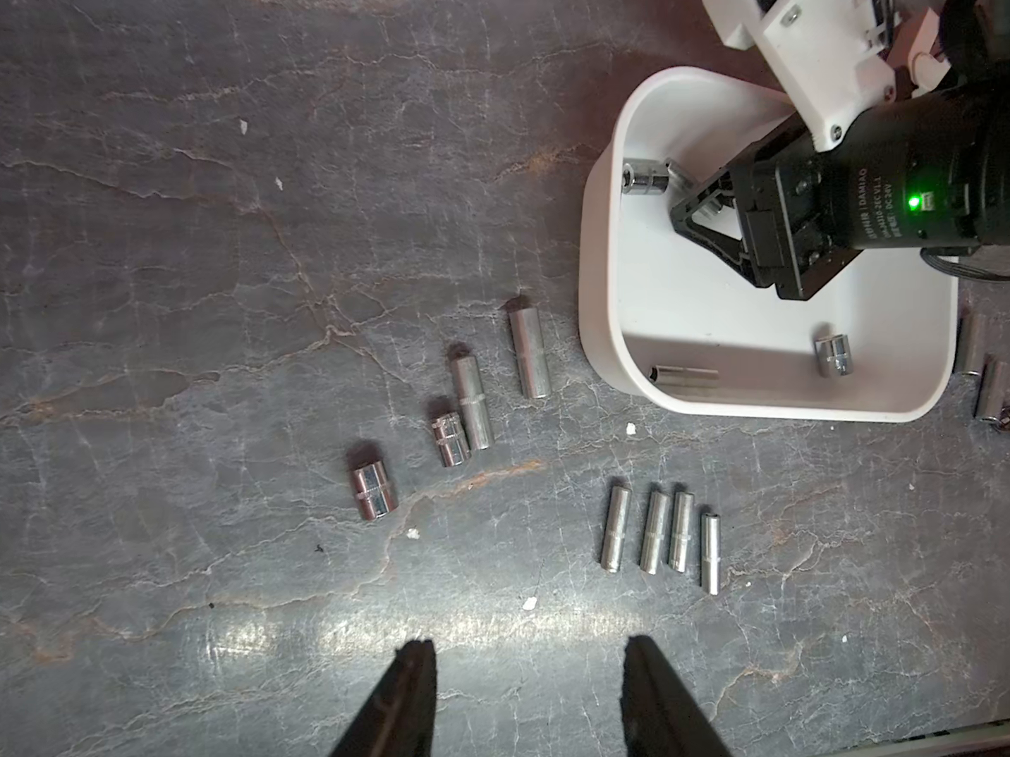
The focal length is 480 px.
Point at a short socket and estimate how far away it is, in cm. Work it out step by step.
Location: (374, 490)
Endpoints: (365, 464), (382, 515)
Size in pixels = √((382 - 365)² + (515 - 464)²) = 54 px
True size ≈ 2.6 cm
Distance = focal length × true size / size in pixels = 480 × 2.6 / 54 = 23.1 cm
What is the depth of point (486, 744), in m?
0.269
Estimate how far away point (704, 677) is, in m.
0.316
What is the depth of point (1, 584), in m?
0.203
